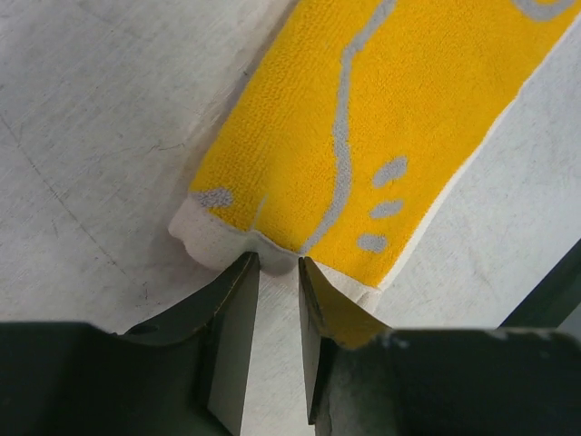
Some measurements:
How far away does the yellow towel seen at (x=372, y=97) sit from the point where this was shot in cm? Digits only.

14.3

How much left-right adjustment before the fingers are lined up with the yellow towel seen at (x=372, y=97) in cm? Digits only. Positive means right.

3.8

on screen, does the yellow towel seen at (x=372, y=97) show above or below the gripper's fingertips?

above

